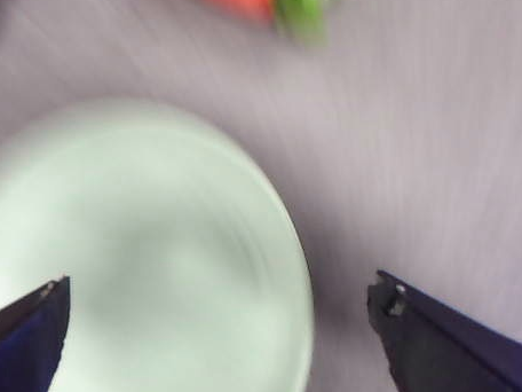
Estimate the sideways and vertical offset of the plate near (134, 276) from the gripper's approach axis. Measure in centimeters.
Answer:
left: 4.8 centimeters, then down: 7.6 centimeters
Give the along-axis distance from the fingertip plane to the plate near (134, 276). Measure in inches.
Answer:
5.4 inches
